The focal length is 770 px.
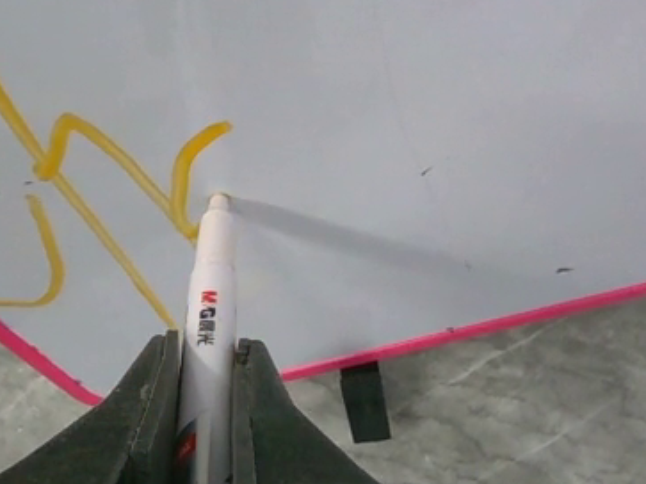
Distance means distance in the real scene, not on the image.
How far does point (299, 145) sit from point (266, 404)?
0.265 feet

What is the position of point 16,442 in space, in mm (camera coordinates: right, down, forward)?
(-121, 79, 292)

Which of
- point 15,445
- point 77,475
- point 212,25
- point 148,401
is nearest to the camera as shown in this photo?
point 77,475

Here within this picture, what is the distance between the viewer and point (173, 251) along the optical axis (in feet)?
0.642

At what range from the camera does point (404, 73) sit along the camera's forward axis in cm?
15.7

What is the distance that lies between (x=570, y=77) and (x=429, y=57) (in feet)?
0.105

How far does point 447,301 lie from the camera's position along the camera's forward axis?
23.7 cm

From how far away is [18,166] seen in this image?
0.161 metres

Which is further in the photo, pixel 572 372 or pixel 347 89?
pixel 572 372

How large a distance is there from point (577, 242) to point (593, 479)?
3.88 inches

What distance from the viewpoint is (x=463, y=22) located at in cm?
14.8

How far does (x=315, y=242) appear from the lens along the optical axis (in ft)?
0.659

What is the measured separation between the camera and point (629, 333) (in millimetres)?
273

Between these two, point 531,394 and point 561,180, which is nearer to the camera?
point 561,180

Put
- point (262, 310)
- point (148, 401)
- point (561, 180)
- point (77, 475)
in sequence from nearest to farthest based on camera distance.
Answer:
point (77, 475)
point (148, 401)
point (561, 180)
point (262, 310)

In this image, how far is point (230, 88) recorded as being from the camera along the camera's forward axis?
153mm

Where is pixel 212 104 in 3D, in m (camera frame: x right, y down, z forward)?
(-0.023, -0.028, 0.155)

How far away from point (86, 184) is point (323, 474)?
0.364ft

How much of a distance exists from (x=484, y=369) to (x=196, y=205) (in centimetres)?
13.9

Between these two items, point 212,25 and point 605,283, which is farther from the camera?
point 605,283

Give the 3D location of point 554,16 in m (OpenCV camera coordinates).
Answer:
(0.043, -0.042, 0.151)

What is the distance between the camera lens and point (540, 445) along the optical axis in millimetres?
274
